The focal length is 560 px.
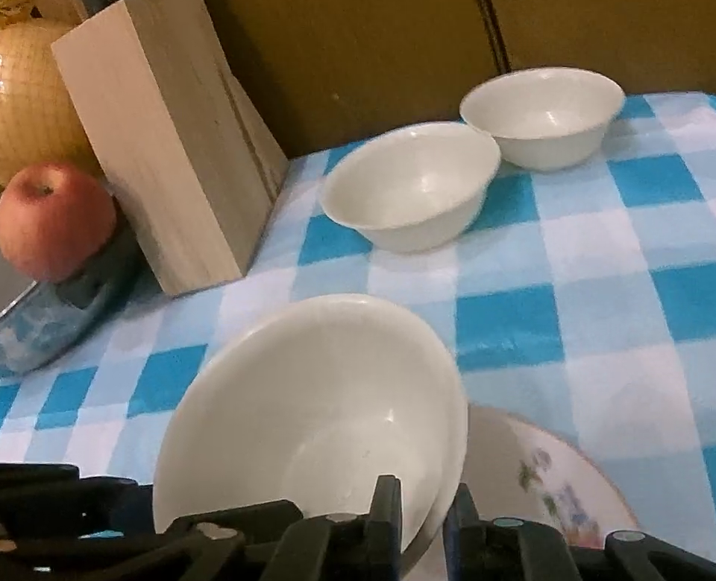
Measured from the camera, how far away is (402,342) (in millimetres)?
167

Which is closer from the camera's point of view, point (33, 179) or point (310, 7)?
point (33, 179)

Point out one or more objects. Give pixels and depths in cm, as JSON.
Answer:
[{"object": "flowered plate", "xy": [550, 481], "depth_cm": 19.2}, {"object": "netted melon", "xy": [17, 94], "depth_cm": 33.4}, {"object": "lidded pot", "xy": [2, 317], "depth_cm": 35.5}, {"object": "wooden knife block", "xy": [166, 138], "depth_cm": 34.6}, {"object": "large white bowl", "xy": [308, 414], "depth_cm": 19.7}, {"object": "apple", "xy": [54, 220], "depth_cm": 31.0}]

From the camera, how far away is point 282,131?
498mm

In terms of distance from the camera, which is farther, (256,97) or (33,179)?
(256,97)

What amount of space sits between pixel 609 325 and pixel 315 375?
6.17 inches

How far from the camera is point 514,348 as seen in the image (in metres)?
0.272

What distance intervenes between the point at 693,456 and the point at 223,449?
0.625ft

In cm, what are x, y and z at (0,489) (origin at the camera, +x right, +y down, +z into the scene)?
(-12.4, 6.2, 15.2)

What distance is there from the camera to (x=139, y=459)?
312 millimetres

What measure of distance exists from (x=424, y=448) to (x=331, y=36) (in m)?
0.375

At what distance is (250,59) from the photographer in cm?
44.9

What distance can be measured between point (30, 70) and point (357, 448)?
359 mm

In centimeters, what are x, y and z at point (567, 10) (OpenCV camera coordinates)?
(15.5, -22.6, 37.5)

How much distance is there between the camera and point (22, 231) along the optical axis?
0.999 ft

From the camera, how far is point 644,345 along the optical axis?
0.244 metres

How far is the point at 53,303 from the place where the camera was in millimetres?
381

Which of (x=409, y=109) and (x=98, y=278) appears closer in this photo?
(x=98, y=278)
